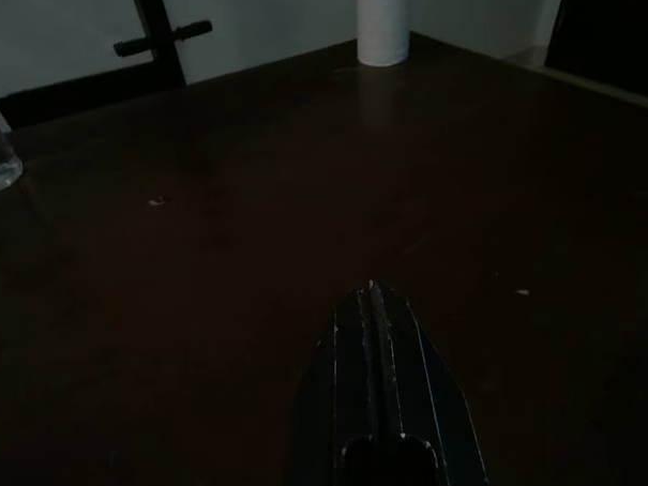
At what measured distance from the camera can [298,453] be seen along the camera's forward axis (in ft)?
0.23

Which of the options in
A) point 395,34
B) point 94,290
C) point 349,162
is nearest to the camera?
point 94,290

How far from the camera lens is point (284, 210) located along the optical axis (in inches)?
14.25

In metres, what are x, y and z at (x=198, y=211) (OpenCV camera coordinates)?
(-0.104, -0.026, 0.369)

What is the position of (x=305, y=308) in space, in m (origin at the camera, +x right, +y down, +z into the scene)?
(-0.011, 0.042, 0.280)

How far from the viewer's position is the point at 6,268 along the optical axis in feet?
1.10

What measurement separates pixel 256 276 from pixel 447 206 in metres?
0.16

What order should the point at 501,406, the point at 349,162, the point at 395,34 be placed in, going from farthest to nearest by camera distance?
the point at 395,34 → the point at 349,162 → the point at 501,406

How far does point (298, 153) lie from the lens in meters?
0.43

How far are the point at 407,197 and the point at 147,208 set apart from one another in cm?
22.1

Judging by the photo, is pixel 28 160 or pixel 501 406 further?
pixel 28 160

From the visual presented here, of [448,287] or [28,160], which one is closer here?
[448,287]

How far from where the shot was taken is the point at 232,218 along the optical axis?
0.36 meters

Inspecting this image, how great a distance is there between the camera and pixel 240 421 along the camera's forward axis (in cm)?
22.7

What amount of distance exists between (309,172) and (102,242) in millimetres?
181

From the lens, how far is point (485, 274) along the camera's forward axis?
290mm

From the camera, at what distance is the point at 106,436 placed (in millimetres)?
227

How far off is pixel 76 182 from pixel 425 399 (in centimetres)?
43.8

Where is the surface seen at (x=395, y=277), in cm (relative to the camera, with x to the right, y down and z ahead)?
(4.8, 2.4, 29.5)

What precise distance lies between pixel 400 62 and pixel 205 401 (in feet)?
1.68

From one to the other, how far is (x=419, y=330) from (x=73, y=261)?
322 mm

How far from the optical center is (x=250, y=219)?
0.35m

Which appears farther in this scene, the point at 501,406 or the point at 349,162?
the point at 349,162
